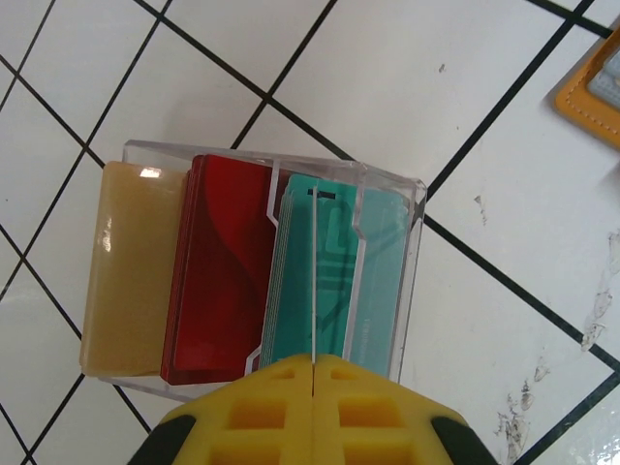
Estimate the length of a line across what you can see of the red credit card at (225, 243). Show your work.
True size ~ 8.9 cm
Edge pixels: (207, 382), (237, 160)
Size in the image = sqrt((237 - 207)**2 + (382 - 160)**2) = 224 px
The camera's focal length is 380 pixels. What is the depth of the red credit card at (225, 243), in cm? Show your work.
Distance from the camera = focal length * true size / size in the image = 380 * 8.9 / 224 = 15.1 cm
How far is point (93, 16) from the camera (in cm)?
26.1
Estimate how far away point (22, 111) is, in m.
0.287
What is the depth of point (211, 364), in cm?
15.3
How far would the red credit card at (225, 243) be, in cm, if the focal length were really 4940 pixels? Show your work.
Distance from the camera = focal length * true size / size in the image = 4940 * 8.9 / 224 = 196.3 cm
